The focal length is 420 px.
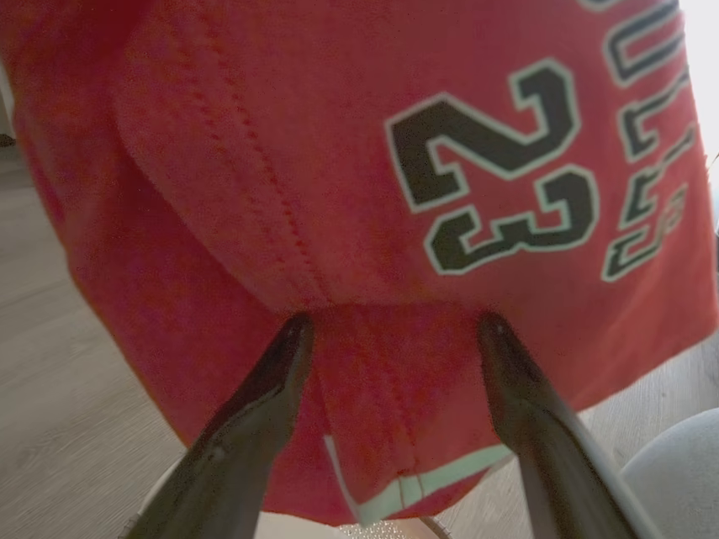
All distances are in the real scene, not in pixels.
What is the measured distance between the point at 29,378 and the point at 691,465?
0.91 metres

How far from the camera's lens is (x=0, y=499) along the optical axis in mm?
548

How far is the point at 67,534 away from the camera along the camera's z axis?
0.53 metres

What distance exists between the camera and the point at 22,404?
0.67 m

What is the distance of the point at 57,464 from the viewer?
59.7 centimetres

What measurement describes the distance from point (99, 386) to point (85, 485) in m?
0.18

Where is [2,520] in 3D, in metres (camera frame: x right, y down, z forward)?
(-0.432, 0.305, 0.528)

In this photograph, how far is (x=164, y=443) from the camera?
64.4 centimetres

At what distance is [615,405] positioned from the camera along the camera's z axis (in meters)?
0.83

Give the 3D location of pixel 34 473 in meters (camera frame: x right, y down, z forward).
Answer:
(-0.429, 0.271, 0.581)

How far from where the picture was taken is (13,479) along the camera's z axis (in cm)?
57.1

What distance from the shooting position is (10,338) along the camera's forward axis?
0.78m

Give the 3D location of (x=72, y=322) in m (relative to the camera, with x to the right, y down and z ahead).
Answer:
(-0.542, 0.101, 0.832)

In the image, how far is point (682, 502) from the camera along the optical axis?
35.2 centimetres
